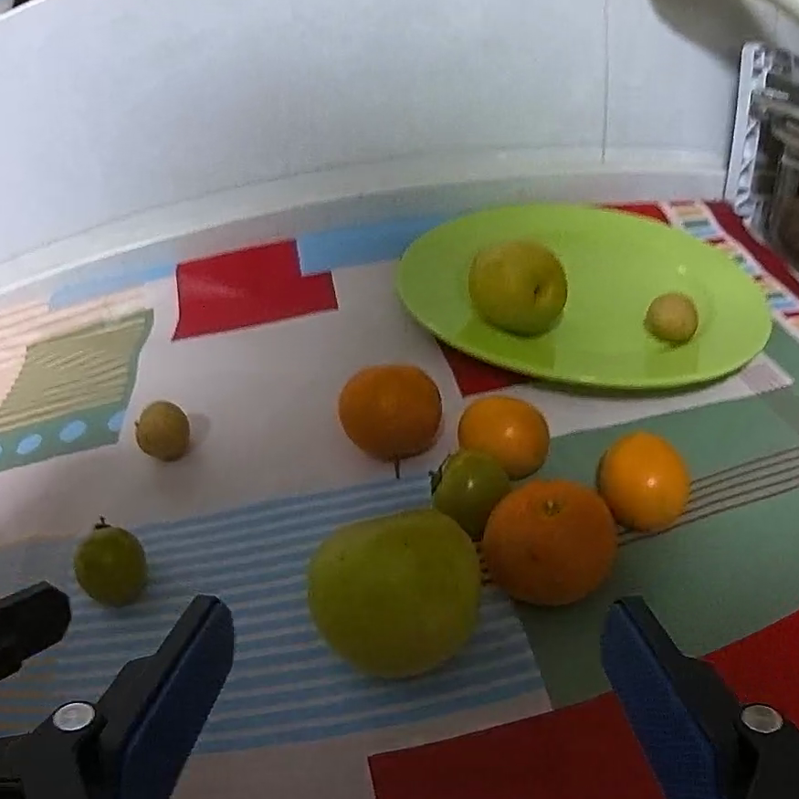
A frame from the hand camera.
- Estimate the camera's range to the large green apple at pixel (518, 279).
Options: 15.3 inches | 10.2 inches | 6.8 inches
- 10.2 inches
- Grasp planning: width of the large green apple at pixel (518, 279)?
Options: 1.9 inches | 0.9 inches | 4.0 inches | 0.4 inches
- 1.9 inches
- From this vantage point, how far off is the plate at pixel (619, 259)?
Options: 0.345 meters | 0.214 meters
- 0.345 meters
